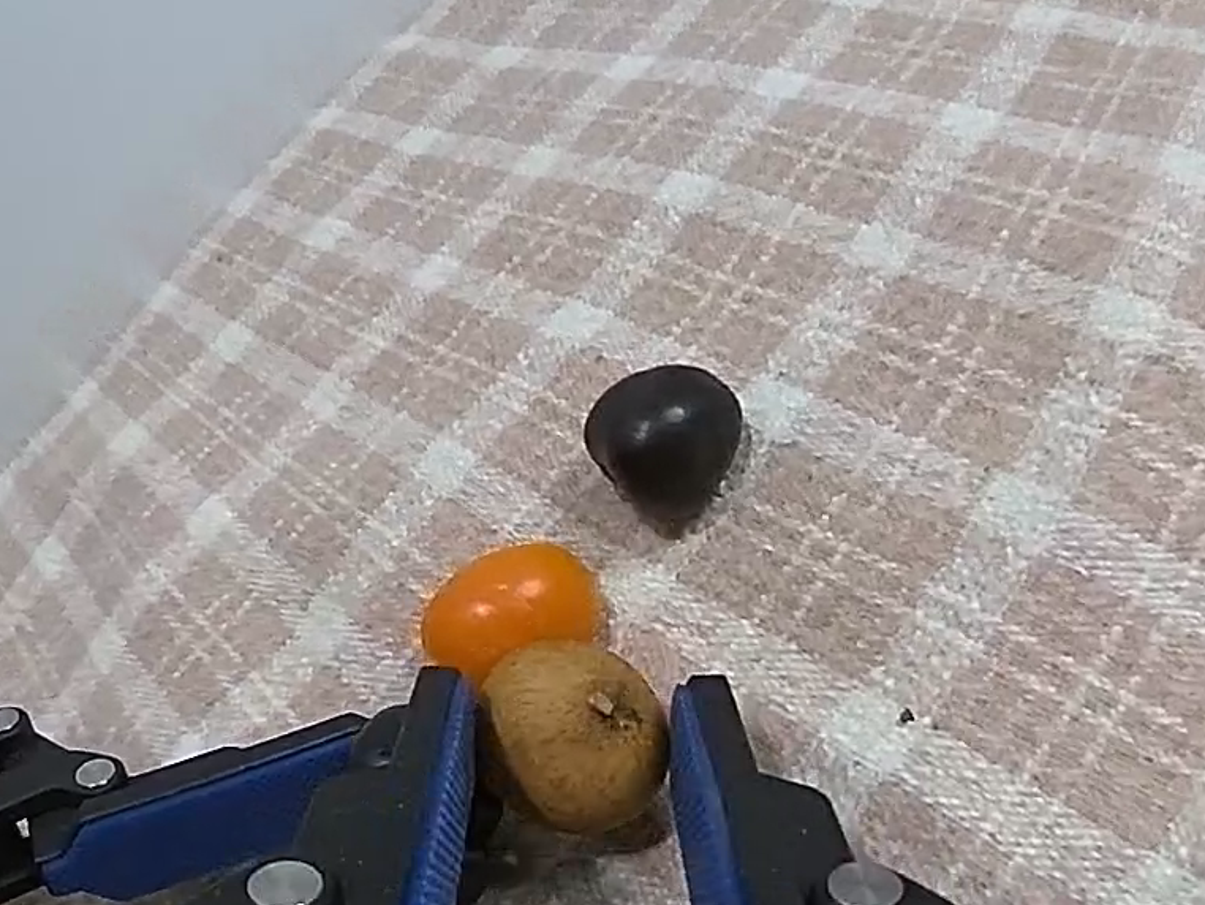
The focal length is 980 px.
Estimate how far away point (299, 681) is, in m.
0.177
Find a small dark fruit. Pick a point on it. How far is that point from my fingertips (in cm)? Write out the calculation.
Where the fingertips would meet: at (569, 723), depth ≈ 12.9 cm
Small dark fruit: at (663, 431), depth ≈ 15.2 cm
Ahead = object depth - fingertip depth = 15.2 - 12.9 = 2.3 cm
Right of the fingertips ≈ 1.5 cm
Down from the fingertips ≈ -4.0 cm
Distance = sqrt(ahead^2 + right^2 + down^2) = sqrt(2.3^2 + 1.5^2 + (-4.0)^2) = 4.9 cm
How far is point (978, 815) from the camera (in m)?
0.112
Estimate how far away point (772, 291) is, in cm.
17.8
